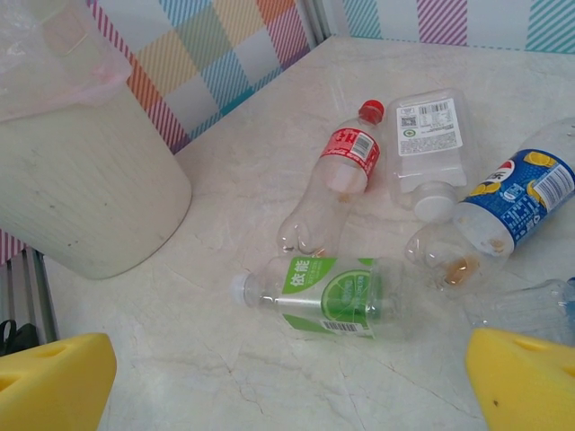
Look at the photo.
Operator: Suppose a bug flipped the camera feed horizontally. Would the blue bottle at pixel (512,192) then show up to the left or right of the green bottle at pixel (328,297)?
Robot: Left
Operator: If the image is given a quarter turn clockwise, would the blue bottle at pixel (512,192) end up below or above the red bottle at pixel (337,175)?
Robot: Below
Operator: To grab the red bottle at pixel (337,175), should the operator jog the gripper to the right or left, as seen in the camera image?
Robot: Right
